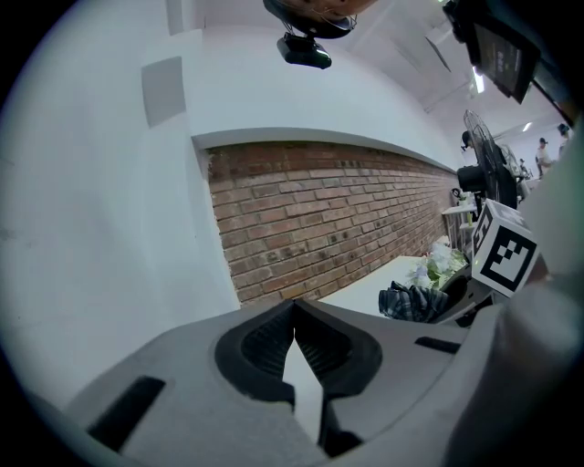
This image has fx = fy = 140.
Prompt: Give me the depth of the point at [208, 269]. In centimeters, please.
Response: 35.8

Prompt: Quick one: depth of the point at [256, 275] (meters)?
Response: 0.558

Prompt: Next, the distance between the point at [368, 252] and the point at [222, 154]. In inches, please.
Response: 37.0

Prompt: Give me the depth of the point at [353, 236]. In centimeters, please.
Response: 73.6

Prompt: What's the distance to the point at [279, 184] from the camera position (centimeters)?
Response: 62.1

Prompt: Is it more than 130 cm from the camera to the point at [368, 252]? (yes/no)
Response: no

